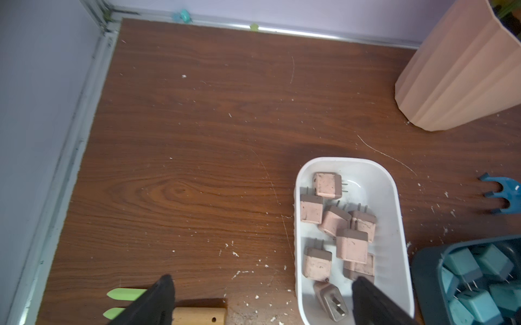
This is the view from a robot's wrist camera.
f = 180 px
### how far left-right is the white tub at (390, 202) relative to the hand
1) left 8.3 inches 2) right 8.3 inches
2

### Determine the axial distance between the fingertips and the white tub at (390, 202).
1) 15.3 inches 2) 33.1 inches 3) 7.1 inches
3

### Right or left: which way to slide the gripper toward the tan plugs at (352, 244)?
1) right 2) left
1

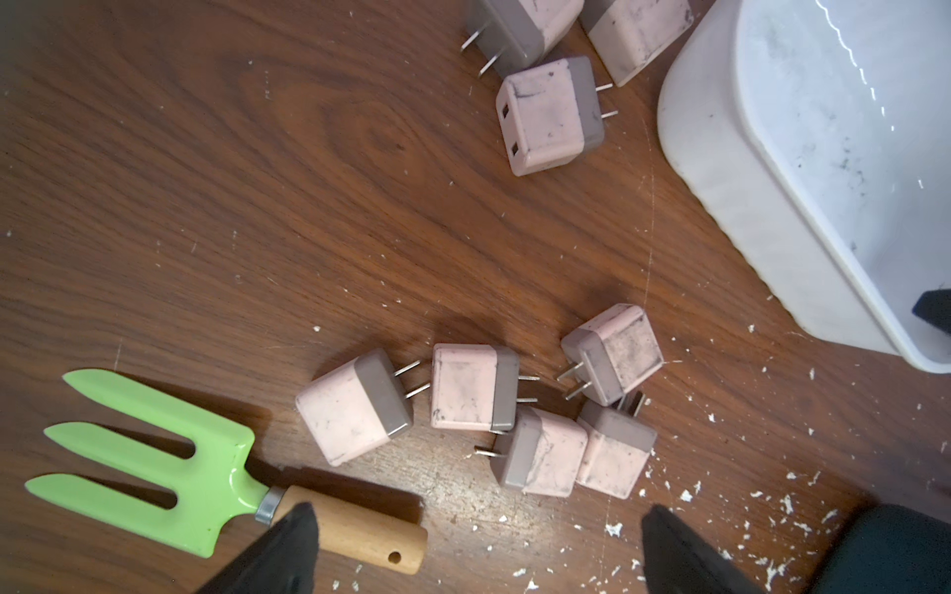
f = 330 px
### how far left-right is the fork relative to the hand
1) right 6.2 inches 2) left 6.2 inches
2

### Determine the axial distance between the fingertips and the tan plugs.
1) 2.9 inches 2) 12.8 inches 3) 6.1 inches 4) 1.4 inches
1

